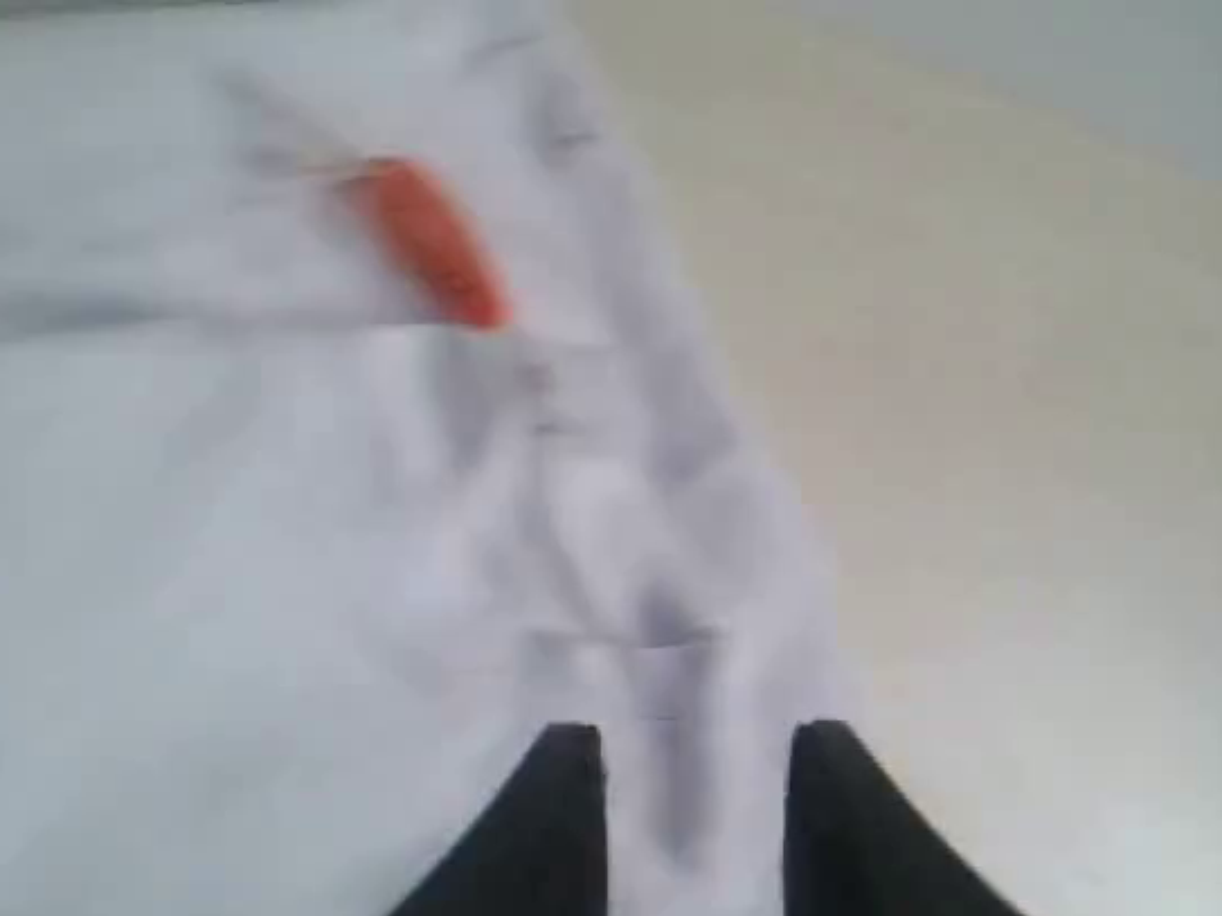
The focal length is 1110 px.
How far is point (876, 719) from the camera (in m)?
0.306
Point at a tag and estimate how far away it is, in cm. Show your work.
Location: (424, 237)
Opposite edges: (365, 161), (503, 327)
Span in the image = sqrt((503 - 365)^2 + (327 - 161)^2) = 216 px
Physical span: about 5.1 cm
Depth = focal length * physical span / span in the image = 1110 * 5.1 / 216 = 26.2 cm
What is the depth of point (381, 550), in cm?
24.8
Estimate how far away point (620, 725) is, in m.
0.266
